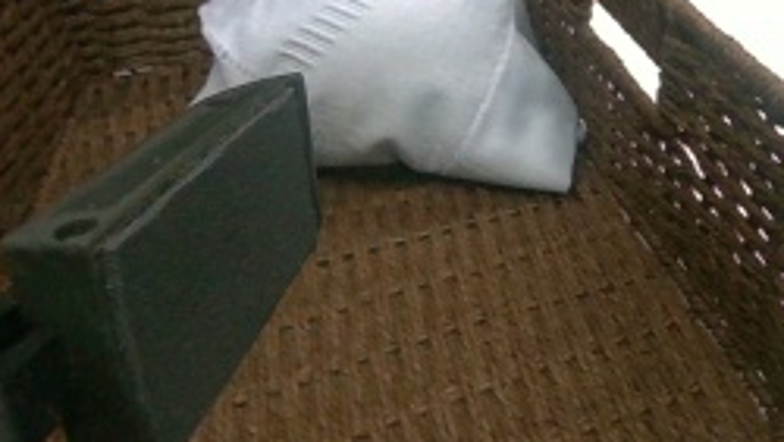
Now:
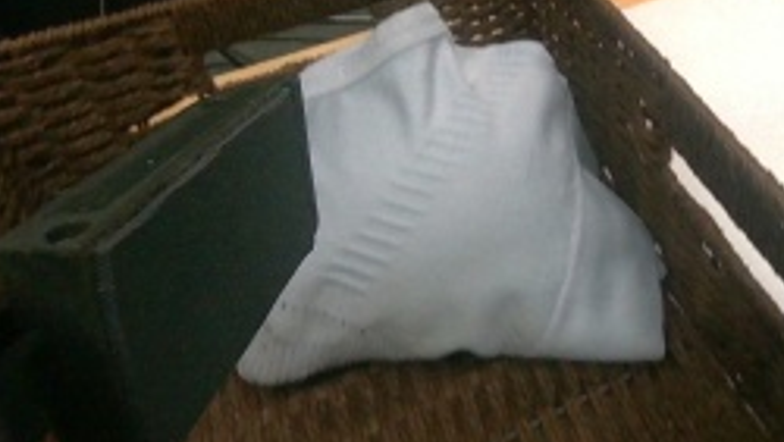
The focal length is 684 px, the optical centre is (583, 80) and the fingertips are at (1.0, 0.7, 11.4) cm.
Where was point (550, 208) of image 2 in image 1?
[480, 35]
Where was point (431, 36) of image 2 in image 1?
out of view
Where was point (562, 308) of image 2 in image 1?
[481, 120]
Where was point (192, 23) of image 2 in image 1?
out of view
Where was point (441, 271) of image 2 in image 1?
[379, 57]
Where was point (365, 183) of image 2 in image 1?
out of view
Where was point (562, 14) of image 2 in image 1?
out of view
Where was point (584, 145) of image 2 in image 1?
[524, 18]
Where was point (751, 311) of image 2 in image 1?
[636, 119]
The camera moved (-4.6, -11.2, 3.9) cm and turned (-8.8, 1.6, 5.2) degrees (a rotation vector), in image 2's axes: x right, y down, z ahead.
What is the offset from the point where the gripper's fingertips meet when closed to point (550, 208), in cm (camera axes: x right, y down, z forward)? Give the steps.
In image 1: (480, 35)
Lens distortion: small
Without the rotation = (480, 35) rotated by (8.8, -1.6, -5.2) degrees = (449, -62)
Shift in y = -62 - 208 = -270 px
Pixels from centre = -62 - 80 = -142 px
Depth = (focal length × move down - pixels from centre × move ahead) / shift = (684 × (-11.2) - (-142) × 3.9) / (-270) = (-7660.8 - (-553.8)) / (-270) = -7107 / (-270) = 26.3 cm
Right of the camera = (x - centre x) × depth / focal length = (550 - 583) × 26.3 / 684 = -1.3 cm
Down from the camera = (y - centre y) × depth / focal length = (208 - 80) × 26.3 / 684 = 4.9 cm
From the fingertips = (right, down, depth) - fingertips = (-1.3, 4.9, 26.3) - (1.0, 0.7, 11.4) = (-2.3, 4.2, 14.9) cm
Is that point where the fingertips would close? no
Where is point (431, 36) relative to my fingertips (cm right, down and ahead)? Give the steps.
In image 1: out of view, so can't triangulate
Depth by eye ≈ 27.3 cm
Right of the camera = (x - centre x) × depth / focal length = (431 - 583) × 27.3 / 684 = -6.1 cm
Down from the camera = (y - centre y) × depth / focal length = (36 - 80) × 27.3 / 684 = -1.8 cm
From the fingertips = (right, down, depth) - fingertips = (-6.1, -1.8, 27.3) - (1.0, 0.7, 11.4) = (-7.1, -2.5, 15.9) cm
Is that point where the fingertips would close? no
